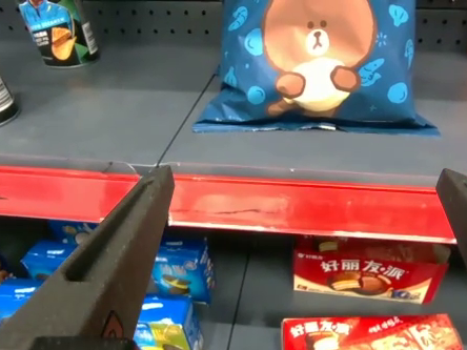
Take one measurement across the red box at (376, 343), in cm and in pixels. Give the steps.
Real size: about 25.1 cm
Edges: (282, 343), (461, 343)
Size in pixels = 461 - 282 = 179 px
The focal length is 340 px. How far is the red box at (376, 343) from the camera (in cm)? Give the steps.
Distance from the camera = focal length * real size / size in pixels = 340 * 25.1 / 179 = 47.7 cm
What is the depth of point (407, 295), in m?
0.63
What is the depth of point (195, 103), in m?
0.36
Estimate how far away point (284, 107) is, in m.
0.29
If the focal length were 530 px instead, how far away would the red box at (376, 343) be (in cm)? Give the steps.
Distance from the camera = focal length * real size / size in pixels = 530 * 25.1 / 179 = 74.3 cm
